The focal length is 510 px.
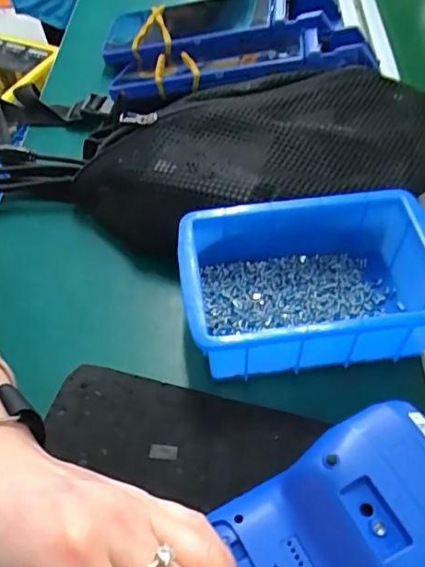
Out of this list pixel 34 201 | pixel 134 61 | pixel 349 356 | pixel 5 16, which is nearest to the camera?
pixel 349 356

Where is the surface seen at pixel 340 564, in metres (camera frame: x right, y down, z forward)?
(0.053, 0.115, 0.203)

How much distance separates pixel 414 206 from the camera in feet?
1.027

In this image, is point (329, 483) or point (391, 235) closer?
point (329, 483)

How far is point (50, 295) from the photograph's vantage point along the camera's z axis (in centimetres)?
34.8

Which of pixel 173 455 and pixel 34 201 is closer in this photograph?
pixel 173 455

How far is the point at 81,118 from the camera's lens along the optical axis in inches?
17.51

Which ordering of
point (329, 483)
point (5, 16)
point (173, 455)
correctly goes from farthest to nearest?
point (5, 16) → point (173, 455) → point (329, 483)

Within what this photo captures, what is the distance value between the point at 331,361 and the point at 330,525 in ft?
0.356

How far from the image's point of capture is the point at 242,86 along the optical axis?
38.4 centimetres

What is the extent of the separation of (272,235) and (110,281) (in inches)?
4.57

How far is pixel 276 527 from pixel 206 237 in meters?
0.174

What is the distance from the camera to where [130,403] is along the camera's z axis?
28.5cm

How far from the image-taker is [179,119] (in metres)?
0.358

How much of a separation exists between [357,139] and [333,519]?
0.262 metres

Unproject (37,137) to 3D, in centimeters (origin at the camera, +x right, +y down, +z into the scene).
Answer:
(-15.6, -12.9, 46.5)

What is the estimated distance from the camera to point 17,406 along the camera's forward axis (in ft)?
0.798

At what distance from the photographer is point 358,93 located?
389 mm

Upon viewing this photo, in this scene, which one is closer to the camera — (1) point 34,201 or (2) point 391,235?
(2) point 391,235

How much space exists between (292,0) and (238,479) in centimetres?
48.7

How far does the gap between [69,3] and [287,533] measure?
3.633 ft

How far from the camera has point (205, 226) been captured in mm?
314

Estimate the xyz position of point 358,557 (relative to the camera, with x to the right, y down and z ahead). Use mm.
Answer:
(58, 109, 197)
